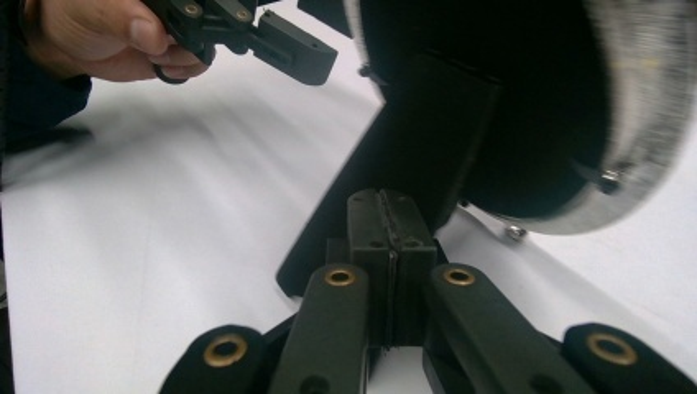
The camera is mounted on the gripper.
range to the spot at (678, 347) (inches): 6
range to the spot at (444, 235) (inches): 8
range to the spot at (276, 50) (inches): 7
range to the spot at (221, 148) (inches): 10
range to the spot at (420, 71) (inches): 5
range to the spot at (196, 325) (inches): 7
